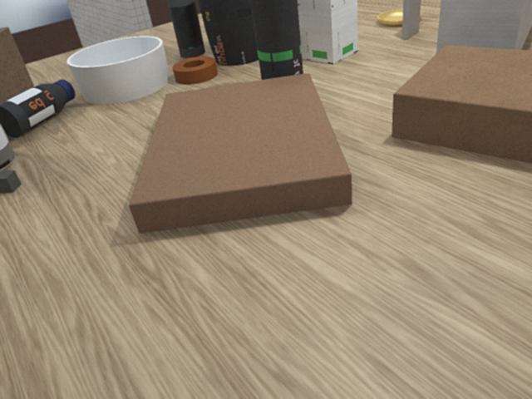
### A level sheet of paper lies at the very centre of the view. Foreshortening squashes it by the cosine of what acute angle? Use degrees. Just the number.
55

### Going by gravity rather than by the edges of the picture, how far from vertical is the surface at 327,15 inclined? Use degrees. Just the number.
0

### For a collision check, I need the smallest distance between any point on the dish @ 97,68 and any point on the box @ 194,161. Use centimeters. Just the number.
9

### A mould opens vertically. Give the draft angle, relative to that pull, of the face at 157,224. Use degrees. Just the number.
0

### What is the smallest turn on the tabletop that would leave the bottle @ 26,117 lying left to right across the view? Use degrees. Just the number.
67

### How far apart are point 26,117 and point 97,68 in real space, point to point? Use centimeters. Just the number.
11

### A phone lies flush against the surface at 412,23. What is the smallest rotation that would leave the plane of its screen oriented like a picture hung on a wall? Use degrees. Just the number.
0

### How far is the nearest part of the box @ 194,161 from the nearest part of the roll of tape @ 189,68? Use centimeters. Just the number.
10

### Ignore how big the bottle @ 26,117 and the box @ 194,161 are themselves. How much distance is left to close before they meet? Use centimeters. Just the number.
16

